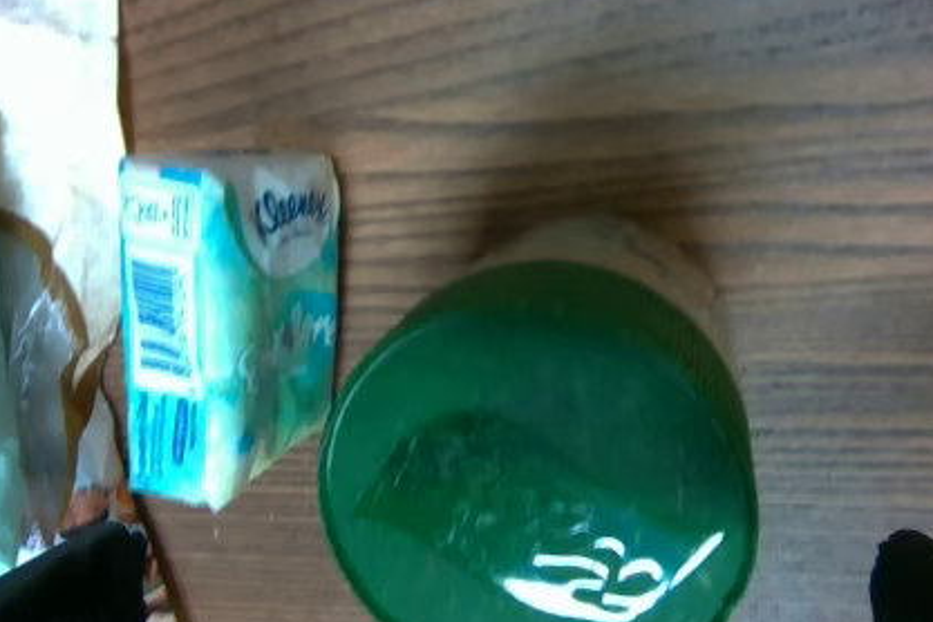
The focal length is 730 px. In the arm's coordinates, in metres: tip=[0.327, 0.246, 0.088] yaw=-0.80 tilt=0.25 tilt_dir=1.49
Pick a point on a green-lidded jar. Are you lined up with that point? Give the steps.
Green-lidded jar: at (533, 468)
Going straight down, the gripper lands at: (536, 522)
Offset right in the picture ≈ -0.001 m
Offset up in the picture ≈ 0.008 m
Picture right, in the arm's axes = (cos(yaw), sin(yaw)) = (cos(-0.80), sin(-0.80)) = (0.697, -0.717)
Picture up, in the arm's axes = (-sin(yaw), cos(yaw)) = (0.717, 0.697)
Move = offset right × picture right + offset up × picture up = -0.001 × (0.697, -0.717) + 0.008 × (0.717, 0.697) = (0.005, 0.006) m
Goal = tip + move = (0.327, 0.246) + (0.005, 0.006) = (0.332, 0.252) m
Distance to move = √(0.005² + 0.006²) = 0.008 m
Lined up (within 0.02 m)? 0.008 < 0.02, so yes
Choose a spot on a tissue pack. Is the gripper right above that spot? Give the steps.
Tissue pack: at (231, 325)
Going straight down, the gripper lands at: (536, 522)
Offset right in the picture ≈ -0.070 m
Offset up in the picture ≈ 0.016 m
Picture right, in the arm's axes = (cos(yaw), sin(yaw)) = (cos(-0.80), sin(-0.80)) = (0.697, -0.717)
Picture up, in the arm's axes = (-sin(yaw), cos(yaw)) = (0.717, 0.697)
Move = offset right × picture right + offset up × picture up = -0.070 × (0.697, -0.717) + 0.016 × (0.717, 0.697) = (-0.037, 0.061) m
Goal = tip + move = (0.327, 0.246) + (-0.037, 0.061) = (0.290, 0.307) m
Distance to move = √((-0.037)² + 0.061²) = 0.071 m
Lined up (within 0.02 m)? 0.071 ≥ 0.02, so no
